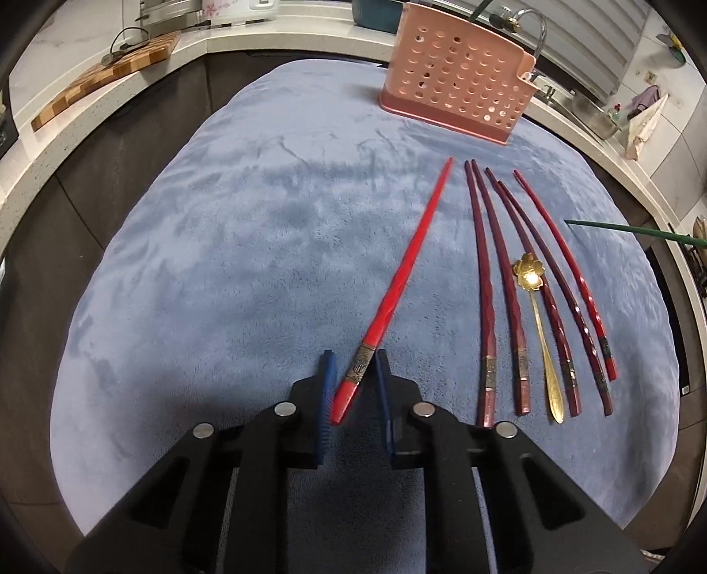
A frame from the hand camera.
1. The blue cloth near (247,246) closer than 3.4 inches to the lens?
No.
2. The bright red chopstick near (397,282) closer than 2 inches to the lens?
No.
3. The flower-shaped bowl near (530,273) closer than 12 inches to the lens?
Yes.
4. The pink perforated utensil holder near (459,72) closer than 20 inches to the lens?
Yes.
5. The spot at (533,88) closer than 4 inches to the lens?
No.
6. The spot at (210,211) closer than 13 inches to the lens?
Yes.
